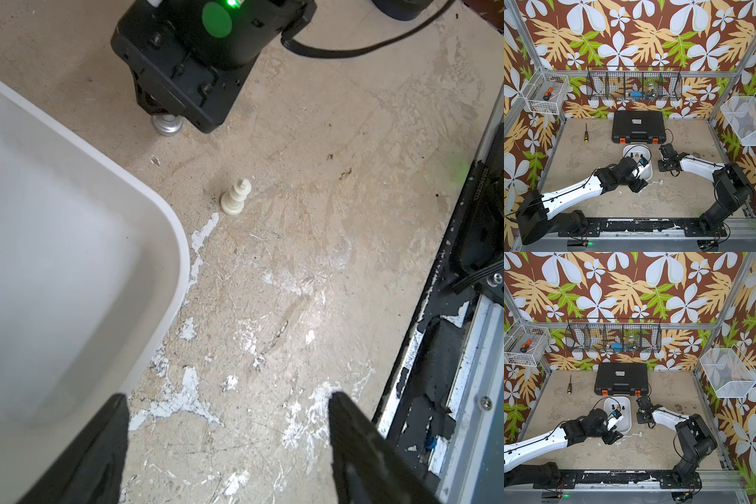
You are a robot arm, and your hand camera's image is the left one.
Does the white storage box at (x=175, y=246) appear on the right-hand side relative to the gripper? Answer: No
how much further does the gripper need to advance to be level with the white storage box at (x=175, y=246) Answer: Around 10.5 centimeters
